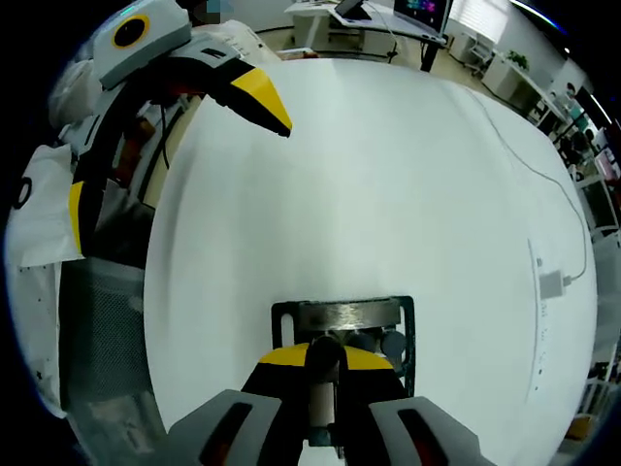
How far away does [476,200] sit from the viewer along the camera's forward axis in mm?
222

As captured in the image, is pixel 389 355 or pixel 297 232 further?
pixel 297 232

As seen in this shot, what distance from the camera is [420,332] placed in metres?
0.180

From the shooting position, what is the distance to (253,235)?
0.207 m

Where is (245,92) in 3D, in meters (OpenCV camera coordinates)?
(-0.040, -0.081, 0.080)

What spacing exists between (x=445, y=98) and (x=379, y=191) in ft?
1.078

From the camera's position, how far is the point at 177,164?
238 millimetres

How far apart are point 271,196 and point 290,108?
16.4cm

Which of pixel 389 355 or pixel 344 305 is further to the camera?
pixel 344 305

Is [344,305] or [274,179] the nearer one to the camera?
[344,305]

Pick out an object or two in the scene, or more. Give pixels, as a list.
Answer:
- dark rubber stopper (326, 353)

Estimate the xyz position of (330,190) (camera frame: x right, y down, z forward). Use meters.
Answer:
(0.011, -0.062, 0.220)

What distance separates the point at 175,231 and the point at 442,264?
31.8 centimetres

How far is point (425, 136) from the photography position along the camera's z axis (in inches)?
9.83

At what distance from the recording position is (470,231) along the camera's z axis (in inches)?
8.23

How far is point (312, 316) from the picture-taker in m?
0.145

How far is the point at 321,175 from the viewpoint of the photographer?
22.6cm

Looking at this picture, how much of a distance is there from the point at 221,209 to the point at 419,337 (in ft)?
0.842
